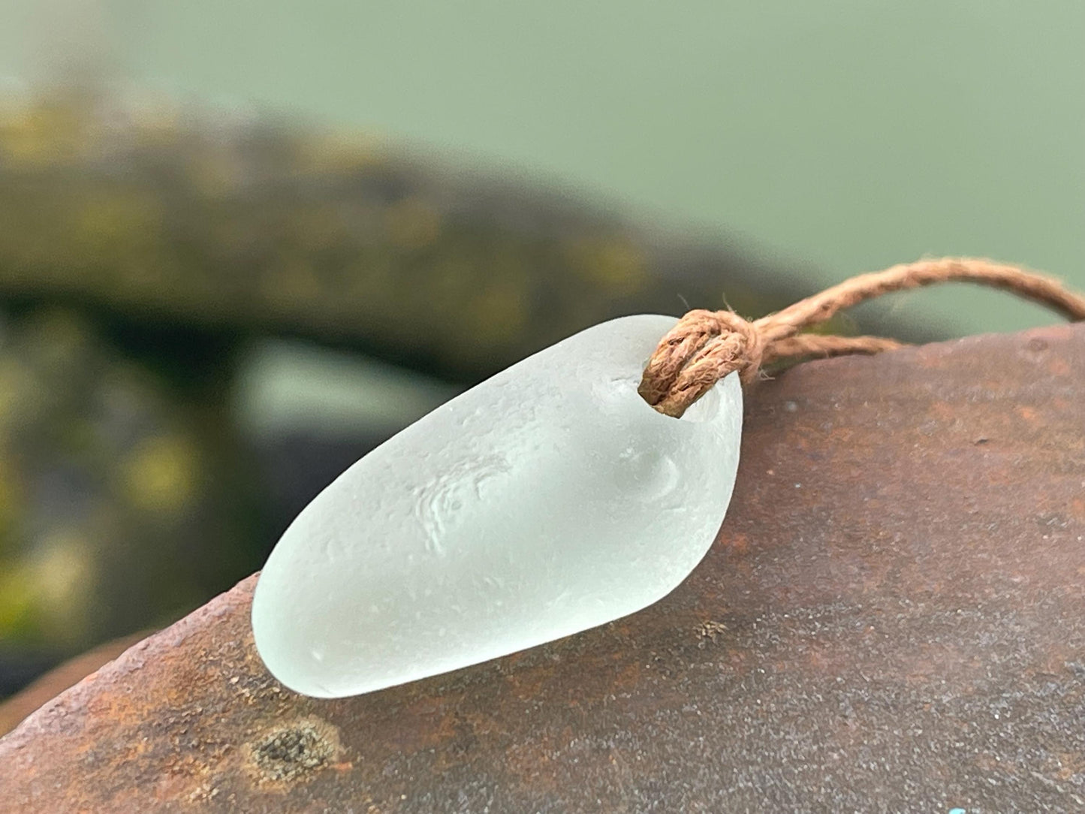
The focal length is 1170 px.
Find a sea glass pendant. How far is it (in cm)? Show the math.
Location: (500, 523)
Edges: (257, 649), (739, 397)
Apparent size = sqrt((739 - 257)^2 + (649 - 397)^2) = 544 px
Actual size ≈ 2.8 cm
Depth = focal length * actual size / apparent size = 1170 * 2.8 / 544 = 6.0 cm
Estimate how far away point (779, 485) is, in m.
0.071
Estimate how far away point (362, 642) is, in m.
0.058
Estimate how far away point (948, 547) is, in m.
0.068
